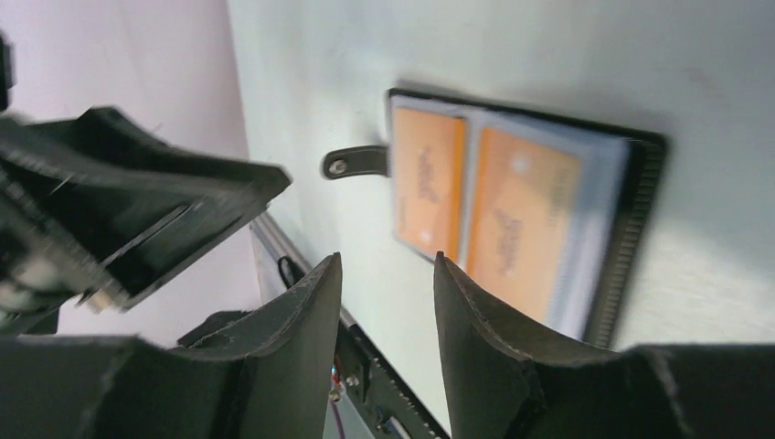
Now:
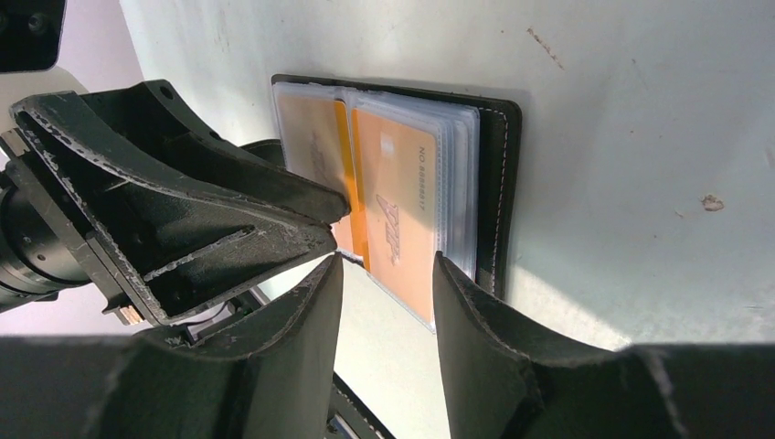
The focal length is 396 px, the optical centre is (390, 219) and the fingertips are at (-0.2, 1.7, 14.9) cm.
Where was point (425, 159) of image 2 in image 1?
[566, 180]
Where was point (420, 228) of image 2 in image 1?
[545, 243]
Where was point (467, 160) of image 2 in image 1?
[610, 184]
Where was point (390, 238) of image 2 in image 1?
[504, 251]
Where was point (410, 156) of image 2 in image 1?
[547, 176]
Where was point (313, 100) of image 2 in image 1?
[432, 115]
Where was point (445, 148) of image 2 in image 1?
[589, 172]
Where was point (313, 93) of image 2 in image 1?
[432, 109]
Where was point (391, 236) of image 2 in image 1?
[506, 249]
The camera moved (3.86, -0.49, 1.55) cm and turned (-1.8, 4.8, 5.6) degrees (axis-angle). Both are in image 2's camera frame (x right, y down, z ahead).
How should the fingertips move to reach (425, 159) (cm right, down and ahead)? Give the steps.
In image 1: (566, 180)
Lens distortion: small
Without the rotation = (566, 180) rotated by (1.8, -4.8, -5.6) degrees = (523, 154)
Parallax in x = 523 - 425 = 98 px
Pixels from centre = 523 - 390 = 133 px
Depth = (focal length × move right - pixels from centre × move ahead) / parallax = (396 × 3.86 - 133 × 1.55) / 98 = (1528.56 - 206.15) / 98 = 1322.41 / 98 = 13.5 cm
Right of the camera = (x - centre x) × depth / focal length = (425 - 390) × 13.5 / 396 = 1.2 cm
Down from the camera = (y - centre y) × depth / focal length = (159 - 219) × 13.5 / 396 = -2.0 cm
From the fingertips = (right, down, depth) - fingertips = (1.2, -2.0, 13.5) - (-0.2, 1.7, 14.9) = (1.4, -3.7, -1.4) cm
Is that point where the fingertips would close? no
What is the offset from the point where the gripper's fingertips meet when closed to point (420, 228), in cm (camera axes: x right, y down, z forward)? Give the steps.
In image 1: (545, 243)
Lens distortion: small
Without the rotation = (545, 243) rotated by (1.8, -4.8, -5.6) degrees = (509, 217)
Parallax in x = 509 - 420 = 89 px
Pixels from centre = 509 - 390 = 119 px
Depth = (focal length × move right - pixels from centre × move ahead) / parallax = (396 × 3.86 - 119 × 1.55) / 89 = (1528.56 - 184.45) / 89 = 1344.11 / 89 = 15.1 cm
Right of the camera = (x - centre x) × depth / focal length = (420 - 390) × 15.1 / 396 = 1.1 cm
Down from the camera = (y - centre y) × depth / focal length = (228 - 219) × 15.1 / 396 = 0.3 cm
From the fingertips = (right, down, depth) - fingertips = (1.1, 0.3, 15.1) - (-0.2, 1.7, 14.9) = (1.3, -1.4, 0.2) cm
Is that point where the fingertips would close? maybe
